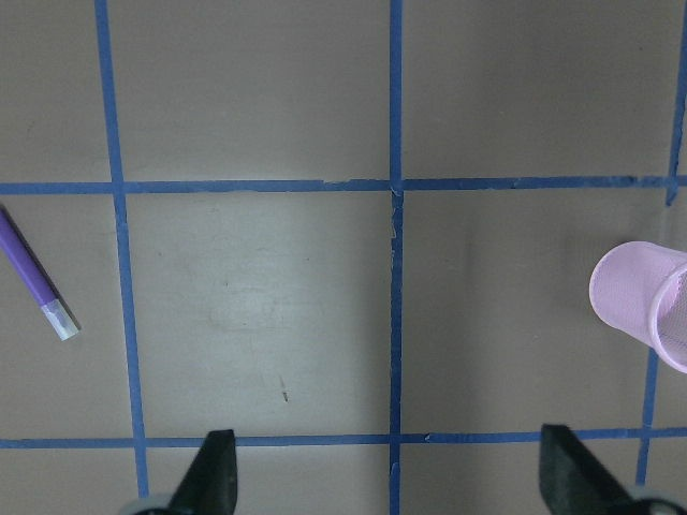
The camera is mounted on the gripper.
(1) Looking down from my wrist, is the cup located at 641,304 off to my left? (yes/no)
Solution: No
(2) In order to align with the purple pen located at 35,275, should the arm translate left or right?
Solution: Hmm, left.
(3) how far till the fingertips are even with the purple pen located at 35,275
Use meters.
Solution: The purple pen located at 35,275: 0.274 meters.
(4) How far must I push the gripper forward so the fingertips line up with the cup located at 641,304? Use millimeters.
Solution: Roughly 211 millimeters ahead of the tips.
